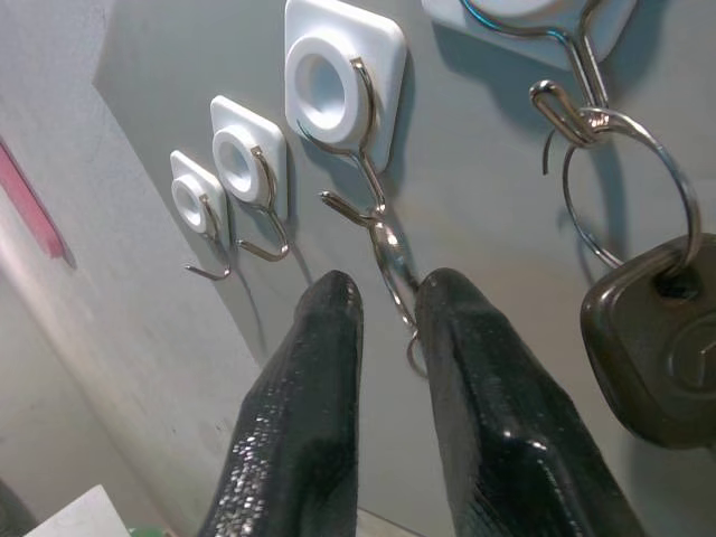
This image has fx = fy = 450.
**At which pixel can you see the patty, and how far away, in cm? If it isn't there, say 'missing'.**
missing

